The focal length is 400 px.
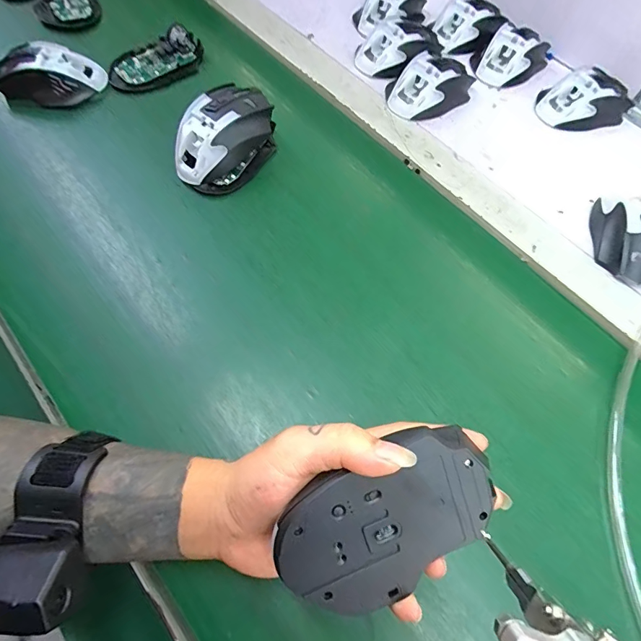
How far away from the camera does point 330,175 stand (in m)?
0.422

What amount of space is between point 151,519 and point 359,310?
0.222 m

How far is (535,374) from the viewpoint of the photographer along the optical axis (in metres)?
0.339

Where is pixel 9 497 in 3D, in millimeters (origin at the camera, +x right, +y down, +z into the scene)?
(-166, 95, 215)

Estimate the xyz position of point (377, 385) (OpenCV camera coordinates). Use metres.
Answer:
(0.047, 0.053, 0.334)

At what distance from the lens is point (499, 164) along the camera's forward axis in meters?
0.447

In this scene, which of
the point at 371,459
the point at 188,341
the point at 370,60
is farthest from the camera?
the point at 370,60

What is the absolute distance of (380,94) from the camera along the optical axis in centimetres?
48.3

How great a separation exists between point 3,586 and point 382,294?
305 millimetres

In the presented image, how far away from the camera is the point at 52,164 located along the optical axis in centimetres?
40.6

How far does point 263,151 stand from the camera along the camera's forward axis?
0.440 meters

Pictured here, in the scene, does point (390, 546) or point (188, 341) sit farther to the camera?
point (188, 341)

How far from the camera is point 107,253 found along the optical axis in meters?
0.372

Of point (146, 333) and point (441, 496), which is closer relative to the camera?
point (441, 496)

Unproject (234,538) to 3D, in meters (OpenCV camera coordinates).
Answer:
(-0.046, 0.116, 0.215)

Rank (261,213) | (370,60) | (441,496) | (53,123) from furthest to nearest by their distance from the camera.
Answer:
(370,60) → (53,123) → (261,213) → (441,496)

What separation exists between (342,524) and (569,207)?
0.404 m

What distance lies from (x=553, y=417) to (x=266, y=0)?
62.7 cm

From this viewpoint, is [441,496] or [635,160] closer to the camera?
[441,496]

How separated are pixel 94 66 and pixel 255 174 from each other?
8.86 inches

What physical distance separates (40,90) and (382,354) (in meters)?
0.450

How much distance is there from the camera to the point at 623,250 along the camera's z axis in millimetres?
373

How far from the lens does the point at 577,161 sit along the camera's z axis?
457 mm
